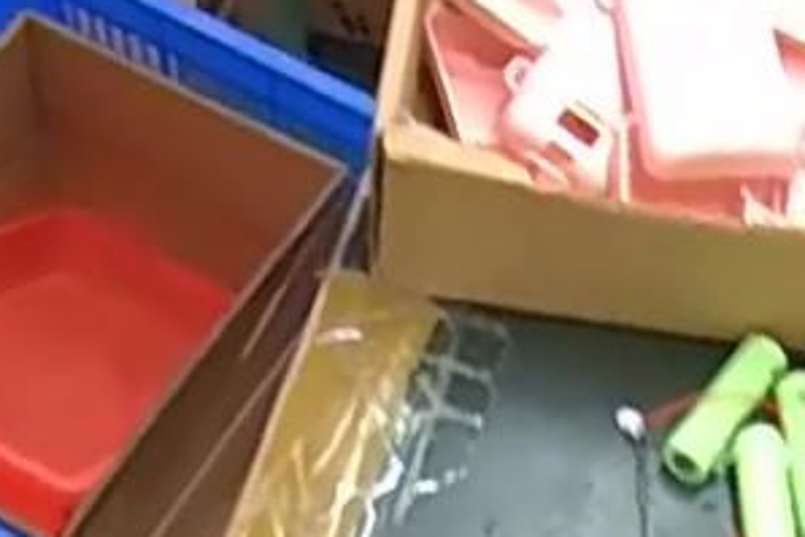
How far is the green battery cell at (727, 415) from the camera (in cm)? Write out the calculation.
Opposite edges: (779, 344), (674, 479)
Physical size ~ 5.1 cm
Apparent size = sqrt((779 - 674)**2 + (479 - 344)**2) = 171 px
Focal length ~ 1530 px
Distance = focal length * physical size / apparent size = 1530 * 5.1 / 171 = 45.6 cm
